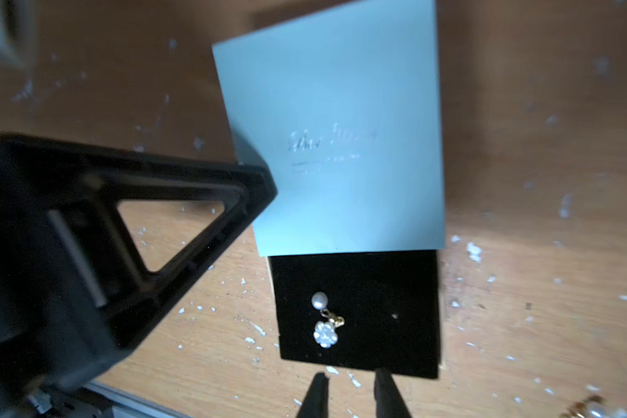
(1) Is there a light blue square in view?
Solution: Yes, there is.
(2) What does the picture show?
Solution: A small piece of jewelry with a pearl-like bead and a sparkly cluster lies on a black pad next to a light blue square on a wooden surface scattered with white flecks, with black gripper parts at the edges.
(3) Need depth of the object @ [398, 283] from the camera. Roughly is fine.
Solution: 13cm
(4) Whats the length of the object @ [398, 283]
Roughly is fine.
Solution: 8cm
(5) Before I pick it up, is the object @ [398, 283] wider than 7.3cm? Yes or no?
Solution: no
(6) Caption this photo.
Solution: Jewelry on a black pad beside a light blue lid
